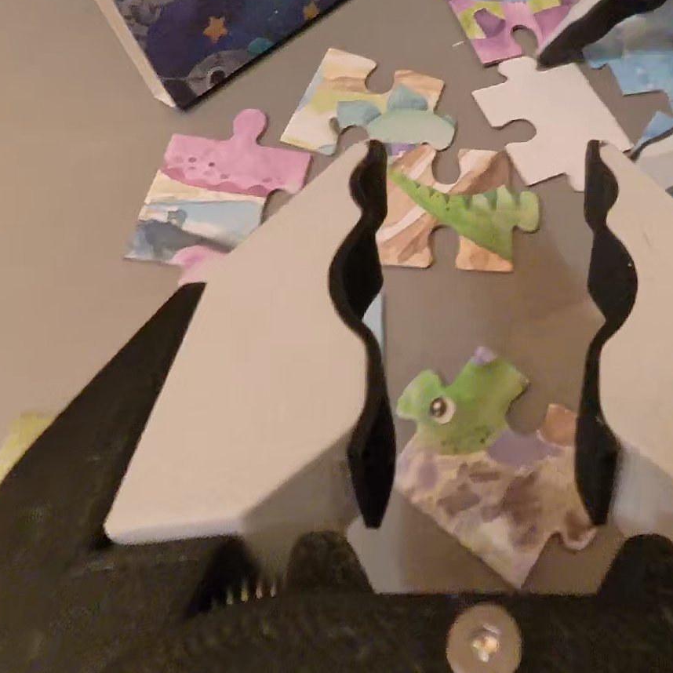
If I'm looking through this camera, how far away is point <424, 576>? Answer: 17.4 centimeters, roughly.
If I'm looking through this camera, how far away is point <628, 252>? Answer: 9.1 centimeters, roughly.
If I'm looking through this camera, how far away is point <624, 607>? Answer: 5.4 centimeters, roughly.
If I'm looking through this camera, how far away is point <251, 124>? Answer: 22.1 centimeters, roughly.
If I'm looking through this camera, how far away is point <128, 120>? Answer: 22.6 centimeters, roughly.
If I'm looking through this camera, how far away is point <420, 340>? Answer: 19.4 centimeters, roughly.
